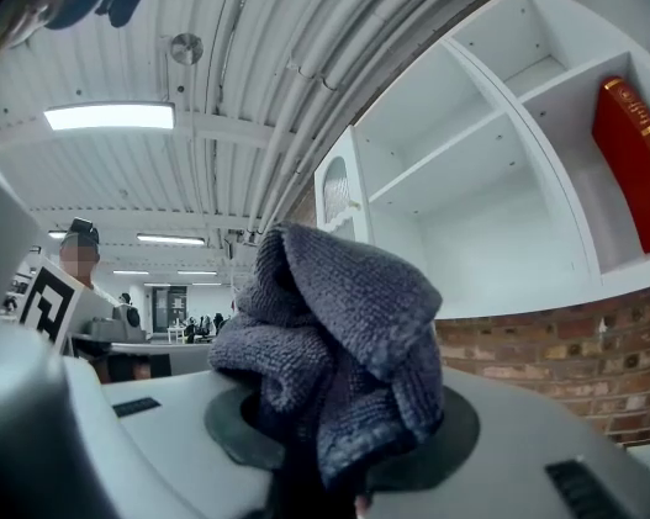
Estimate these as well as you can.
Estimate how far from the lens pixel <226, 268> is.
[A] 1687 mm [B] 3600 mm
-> B
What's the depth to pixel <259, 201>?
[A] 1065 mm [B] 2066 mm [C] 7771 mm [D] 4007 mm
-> B
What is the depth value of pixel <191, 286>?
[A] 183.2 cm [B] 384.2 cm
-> B
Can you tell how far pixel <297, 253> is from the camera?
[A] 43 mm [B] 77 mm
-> B
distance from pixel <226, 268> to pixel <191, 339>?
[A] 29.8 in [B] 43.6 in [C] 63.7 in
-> C
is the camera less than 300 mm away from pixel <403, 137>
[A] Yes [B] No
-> B
